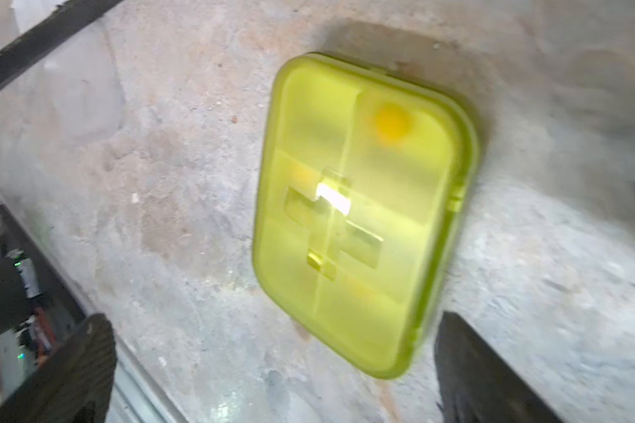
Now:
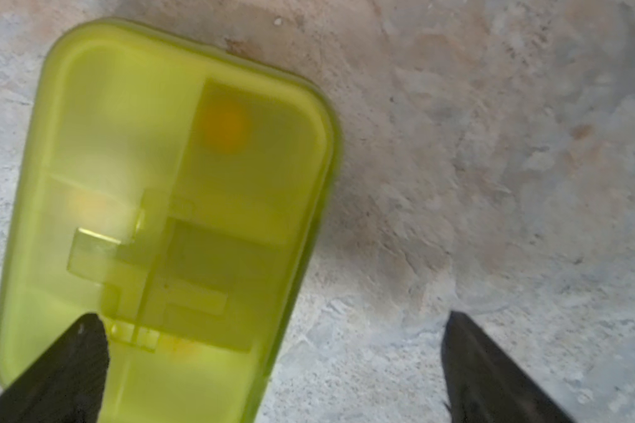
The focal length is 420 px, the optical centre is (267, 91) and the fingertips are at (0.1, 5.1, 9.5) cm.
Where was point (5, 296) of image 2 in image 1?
[258, 223]
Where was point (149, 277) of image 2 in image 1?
[329, 226]
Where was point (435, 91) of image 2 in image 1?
[605, 108]
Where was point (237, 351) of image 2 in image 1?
[392, 299]
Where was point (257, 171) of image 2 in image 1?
[402, 163]
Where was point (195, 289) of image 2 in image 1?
[361, 246]
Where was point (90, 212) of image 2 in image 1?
[298, 176]
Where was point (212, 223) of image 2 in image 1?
[368, 195]
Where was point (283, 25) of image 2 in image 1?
[441, 48]
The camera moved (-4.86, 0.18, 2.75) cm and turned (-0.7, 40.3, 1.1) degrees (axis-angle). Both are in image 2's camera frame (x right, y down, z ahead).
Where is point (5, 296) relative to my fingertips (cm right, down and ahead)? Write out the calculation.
In image 1: (258, 223)
Lens distortion: small
Without the rotation = (258, 223) rotated by (0.7, -40.3, -1.1) degrees = (-100, 264)
Parallax in x = -100 - 5 = -105 px
Pixels from centre = -100 - 267 = -367 px
Depth = (focal length · move right - pixels from centre · move ahead) / parallax = (420 · (-4.86) - (-367) · 2.75) / (-105) = (-2041.2 - (-1009.25)) / (-105) = -1031.95 / (-105) = 9.8 cm
Right of the camera ≈ -6.1 cm
Down from the camera ≈ 4.4 cm
From the fingertips = (right, down, depth) - fingertips = (-6.1, 4.4, 9.8) - (0.1, 5.1, 9.5) = (-6.2, -0.7, 0.3) cm
Between the fingers? no
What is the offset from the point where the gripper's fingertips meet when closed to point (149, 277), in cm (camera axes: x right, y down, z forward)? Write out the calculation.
In image 1: (329, 226)
Lens distortion: small
Without the rotation = (329, 226) rotated by (0.7, -40.3, -1.1) degrees = (9, 243)
Parallax in x = 9 - 149 = -140 px
Pixels from centre = 9 - 267 = -258 px
Depth = (focal length · move right - pixels from centre · move ahead) / parallax = (420 · (-4.86) - (-258) · 2.75) / (-140) = (-2041.2 - (-709.5)) / (-140) = -1331.7 / (-140) = 9.5 cm
Right of the camera ≈ -2.6 cm
Down from the camera ≈ 3.9 cm
From the fingertips = (right, down, depth) - fingertips = (-2.6, 3.9, 9.5) - (0.1, 5.1, 9.5) = (-2.7, -1.2, 0.0) cm
Between the fingers? maybe
